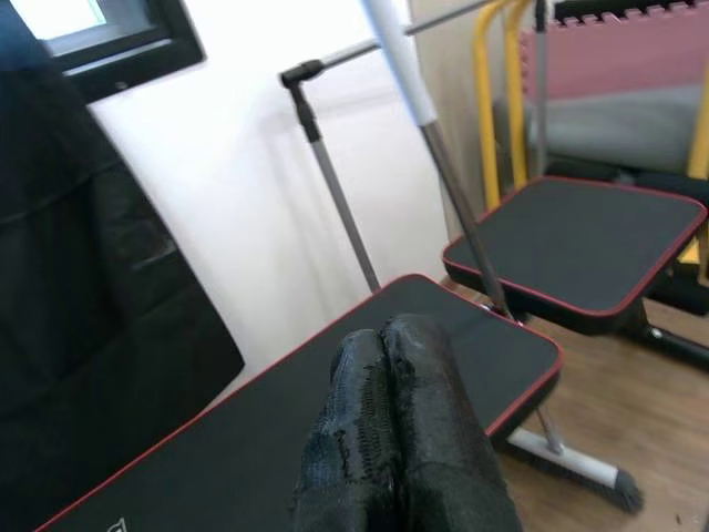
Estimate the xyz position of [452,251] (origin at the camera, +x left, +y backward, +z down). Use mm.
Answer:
(-153, -721, -22)

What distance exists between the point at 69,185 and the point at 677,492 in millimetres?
1046

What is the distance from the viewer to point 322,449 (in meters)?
0.065

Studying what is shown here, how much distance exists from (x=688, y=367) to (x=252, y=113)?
0.989m

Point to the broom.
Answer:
(444, 167)

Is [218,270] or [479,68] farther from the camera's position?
[479,68]

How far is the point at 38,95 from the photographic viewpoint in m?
0.486

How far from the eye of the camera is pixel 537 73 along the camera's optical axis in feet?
3.529

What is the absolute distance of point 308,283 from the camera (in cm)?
91.2

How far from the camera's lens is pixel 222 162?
0.724 metres

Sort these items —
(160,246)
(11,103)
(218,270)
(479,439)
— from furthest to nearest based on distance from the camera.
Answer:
(218,270) → (160,246) → (11,103) → (479,439)

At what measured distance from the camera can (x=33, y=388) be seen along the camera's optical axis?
53.1cm

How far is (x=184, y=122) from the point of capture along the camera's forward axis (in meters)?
0.665

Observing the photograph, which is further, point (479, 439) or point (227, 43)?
point (227, 43)

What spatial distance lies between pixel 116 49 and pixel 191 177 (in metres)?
0.191

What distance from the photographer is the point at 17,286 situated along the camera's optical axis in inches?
19.69

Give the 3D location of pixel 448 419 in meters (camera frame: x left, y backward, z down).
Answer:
(-0.013, -0.066, 0.023)

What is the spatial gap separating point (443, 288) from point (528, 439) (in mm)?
397
